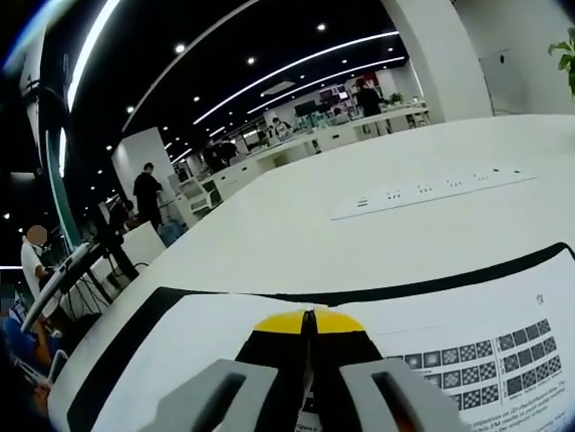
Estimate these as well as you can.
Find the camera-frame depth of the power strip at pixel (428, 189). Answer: ~0.216 m
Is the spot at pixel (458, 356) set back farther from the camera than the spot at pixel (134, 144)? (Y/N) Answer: N
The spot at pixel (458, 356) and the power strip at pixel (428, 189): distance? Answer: ~0.212 m
